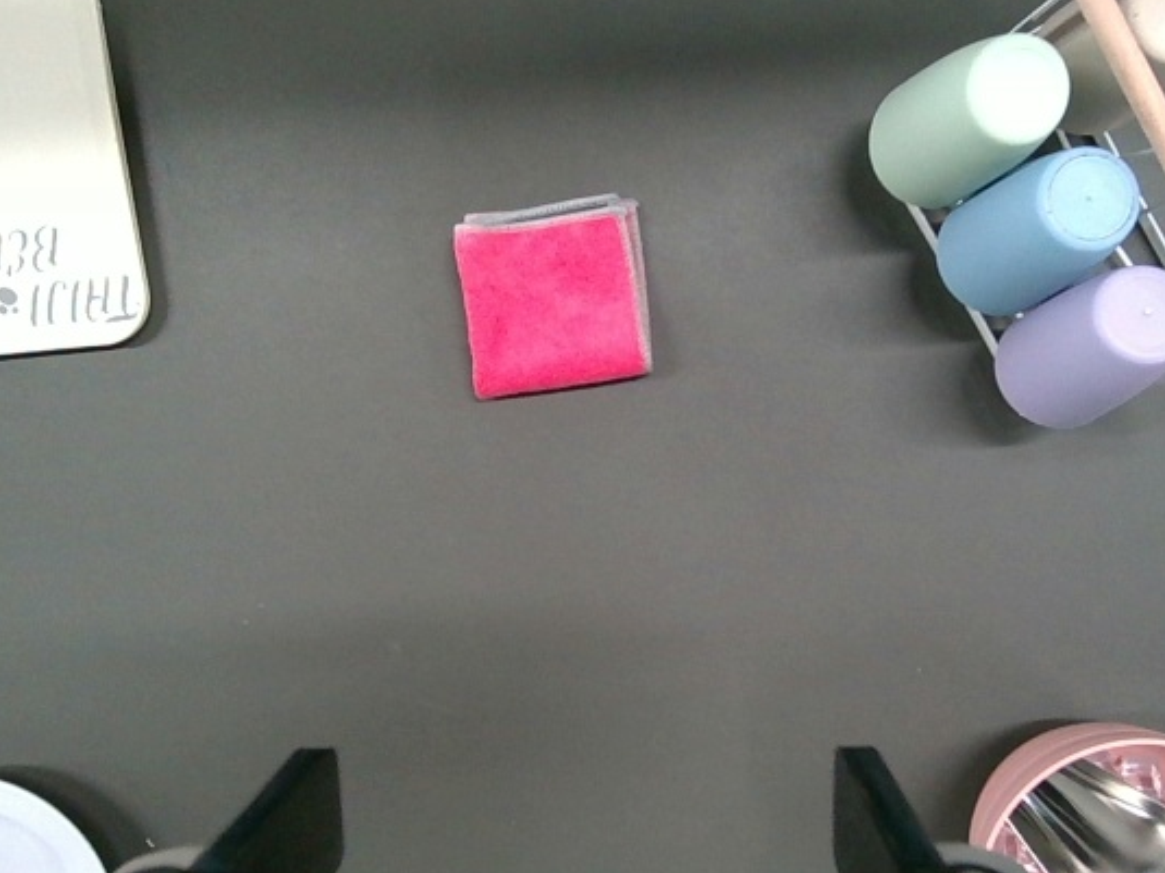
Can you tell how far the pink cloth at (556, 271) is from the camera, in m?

The distance between the lens and the pink cloth at (556, 271) is 0.562 m.

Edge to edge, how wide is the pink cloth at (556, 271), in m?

The breadth of the pink cloth at (556, 271) is about 0.118 m.

